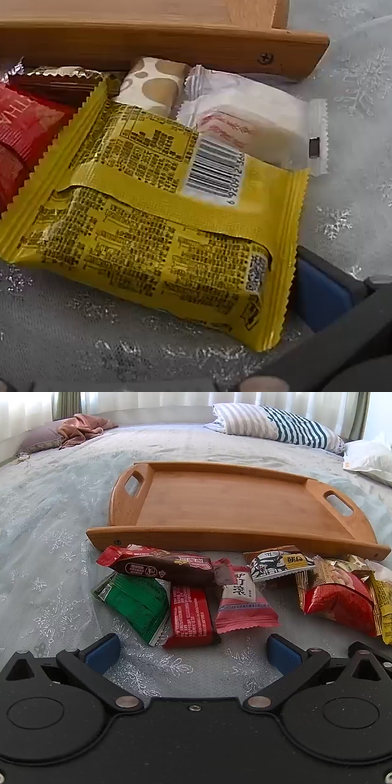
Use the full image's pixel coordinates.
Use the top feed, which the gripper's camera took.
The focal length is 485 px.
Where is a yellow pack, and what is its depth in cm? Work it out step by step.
Location: (163, 208)
Edge pixels: (35, 170), (294, 265)
Size in the image = sqrt((294 - 35)^2 + (265 - 170)^2) = 276 px
Real size: about 8.4 cm
Depth = focal length * real size / size in the image = 485 * 8.4 / 276 = 14.8 cm
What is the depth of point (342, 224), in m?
0.154
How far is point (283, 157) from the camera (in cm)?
17.7
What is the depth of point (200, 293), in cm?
12.5
